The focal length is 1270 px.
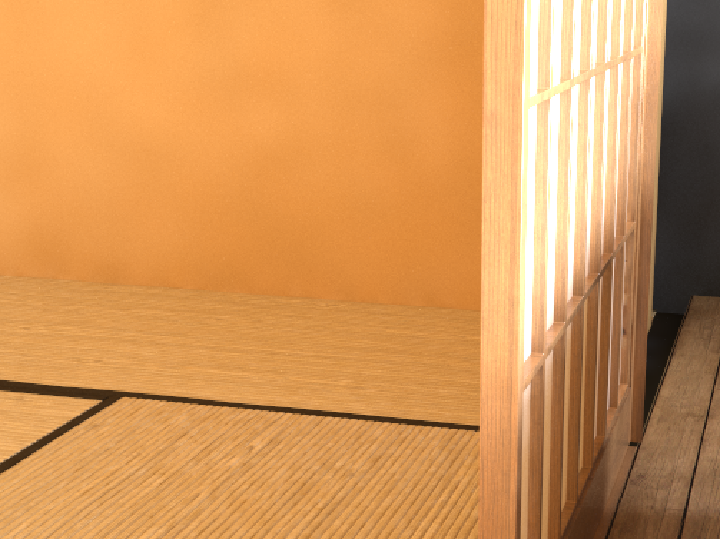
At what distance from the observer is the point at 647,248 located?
2179 mm

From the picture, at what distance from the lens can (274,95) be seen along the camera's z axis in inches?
127

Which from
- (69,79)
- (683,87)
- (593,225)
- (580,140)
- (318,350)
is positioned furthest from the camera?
(69,79)

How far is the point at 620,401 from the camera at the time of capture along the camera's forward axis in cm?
213

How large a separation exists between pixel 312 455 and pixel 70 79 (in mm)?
1565

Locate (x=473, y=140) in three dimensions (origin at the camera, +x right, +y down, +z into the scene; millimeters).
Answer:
(275, -312, 3079)

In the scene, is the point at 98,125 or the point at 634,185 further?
the point at 98,125

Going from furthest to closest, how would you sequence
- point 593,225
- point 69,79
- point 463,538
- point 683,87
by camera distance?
point 69,79 → point 683,87 → point 463,538 → point 593,225

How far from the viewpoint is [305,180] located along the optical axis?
10.7ft

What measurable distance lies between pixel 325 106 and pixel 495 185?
6.56ft

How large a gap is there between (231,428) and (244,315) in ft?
2.60

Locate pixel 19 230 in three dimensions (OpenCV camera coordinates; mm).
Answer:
(-916, -102, 3558)

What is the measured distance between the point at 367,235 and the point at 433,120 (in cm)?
34

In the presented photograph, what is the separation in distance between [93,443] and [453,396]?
70 centimetres

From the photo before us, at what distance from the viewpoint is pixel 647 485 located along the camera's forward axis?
2071 mm

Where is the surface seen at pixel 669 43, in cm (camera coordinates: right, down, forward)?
(78, -57, 317)

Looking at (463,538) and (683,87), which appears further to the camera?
(683,87)

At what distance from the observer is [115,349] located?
114 inches

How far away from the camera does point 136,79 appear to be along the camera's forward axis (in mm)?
3338

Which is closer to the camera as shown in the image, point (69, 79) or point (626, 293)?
point (626, 293)

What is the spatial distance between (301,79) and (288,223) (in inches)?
14.5

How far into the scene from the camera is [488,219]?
1.23m

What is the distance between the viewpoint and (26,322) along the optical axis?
123 inches
